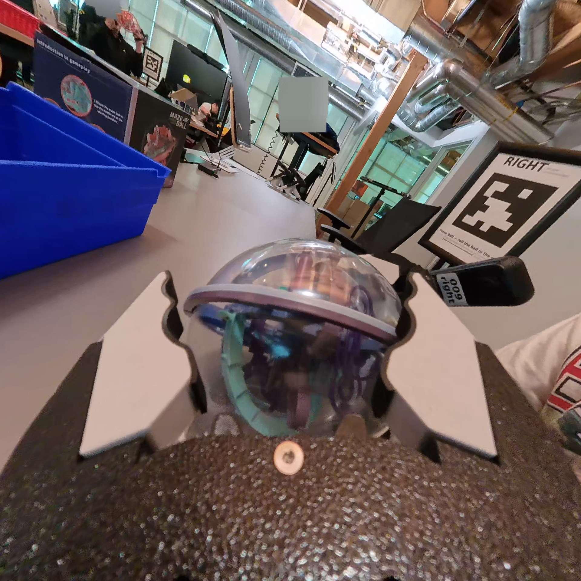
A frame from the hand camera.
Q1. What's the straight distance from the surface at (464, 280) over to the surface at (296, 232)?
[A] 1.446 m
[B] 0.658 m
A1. [B] 0.658 m

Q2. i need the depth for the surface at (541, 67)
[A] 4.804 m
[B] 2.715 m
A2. [B] 2.715 m

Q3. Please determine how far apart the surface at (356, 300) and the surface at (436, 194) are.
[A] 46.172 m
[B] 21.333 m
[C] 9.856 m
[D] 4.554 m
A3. [D] 4.554 m

